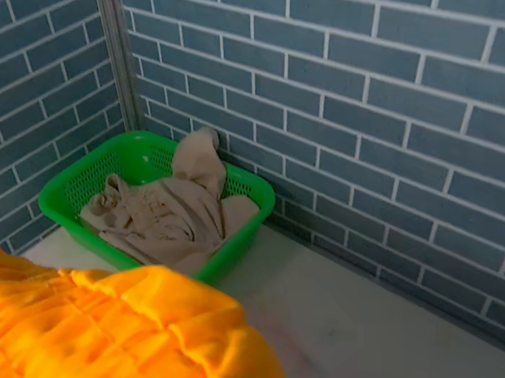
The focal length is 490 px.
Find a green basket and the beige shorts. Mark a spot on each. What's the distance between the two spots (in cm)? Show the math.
Green basket: pixel (82, 170), depth ≈ 88.6 cm
Beige shorts: pixel (165, 213), depth ≈ 82.6 cm
Offset across the image ≈ 17.2 cm
Depth offset = 88.6 - 82.6 = 6.0 cm
Straight-line distance = sqrt(offset across the image^2 + depth offset^2) = sqrt(17.2^2 + 6.0^2) = 18.2 cm
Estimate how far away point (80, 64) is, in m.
0.893
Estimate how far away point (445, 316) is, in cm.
72.0
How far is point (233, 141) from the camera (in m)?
0.848
